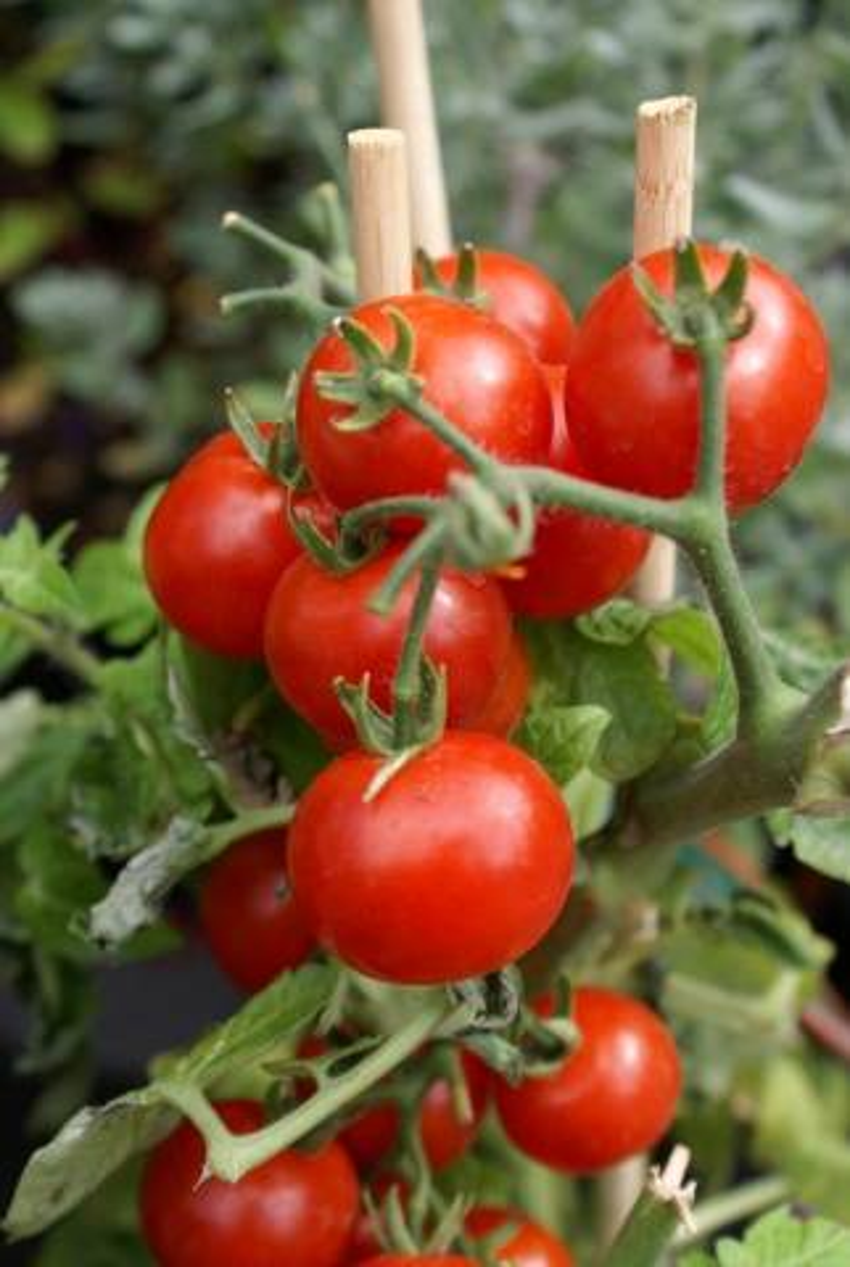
how wide is the green leaf at pixel x=626, y=708, more than 38 mm? (Y/N)
=> N
how wide is the ripe tomato at pixel x=434, y=861, more than 60 mm? (Y/N)
=> N
how wide is the wooden stake at pixel x=653, y=236, more than 20 mm? (Y/N)
=> N
how wide is the tomato calyx at pixel x=370, y=370, more than 7 mm? (Y/N)
=> Y
